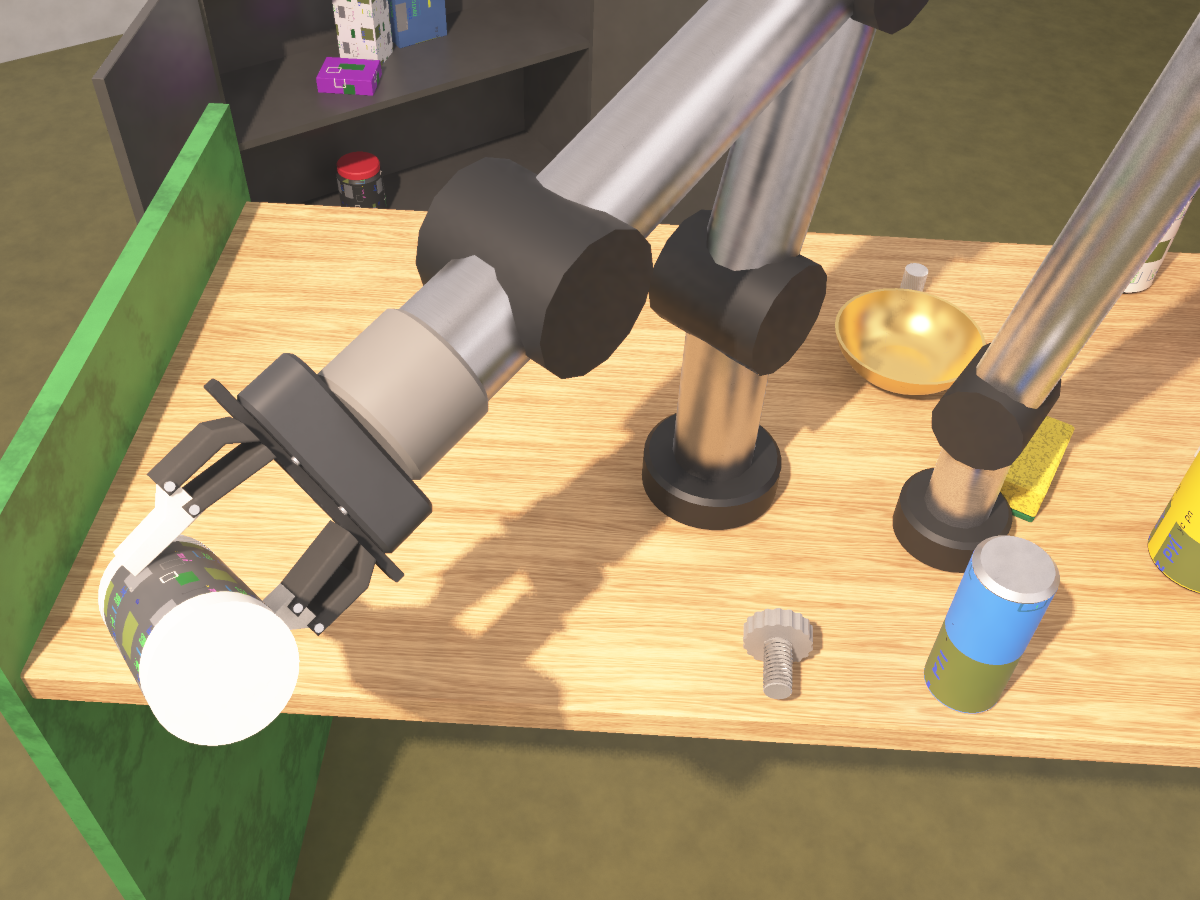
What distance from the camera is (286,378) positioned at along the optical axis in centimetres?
50.9

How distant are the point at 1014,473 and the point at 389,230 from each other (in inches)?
25.43

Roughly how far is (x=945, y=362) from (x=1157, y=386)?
0.630ft

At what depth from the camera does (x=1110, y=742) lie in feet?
2.490

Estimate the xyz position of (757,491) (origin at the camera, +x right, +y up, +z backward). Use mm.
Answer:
(121, -32, -859)

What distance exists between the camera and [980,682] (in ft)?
2.413

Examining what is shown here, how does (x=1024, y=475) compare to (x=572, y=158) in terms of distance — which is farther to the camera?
(x=1024, y=475)

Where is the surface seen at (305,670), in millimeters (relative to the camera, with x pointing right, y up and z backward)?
(-204, -152, -775)

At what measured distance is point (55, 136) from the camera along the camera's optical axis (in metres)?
2.787

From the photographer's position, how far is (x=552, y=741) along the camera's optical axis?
166.5 cm

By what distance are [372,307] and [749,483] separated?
412 mm

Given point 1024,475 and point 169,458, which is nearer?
point 169,458

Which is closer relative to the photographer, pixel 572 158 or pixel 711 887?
pixel 572 158

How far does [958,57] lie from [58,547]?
306.7 cm

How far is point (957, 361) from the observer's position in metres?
1.004

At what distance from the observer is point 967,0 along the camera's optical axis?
351.3 cm

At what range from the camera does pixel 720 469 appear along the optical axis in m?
0.855
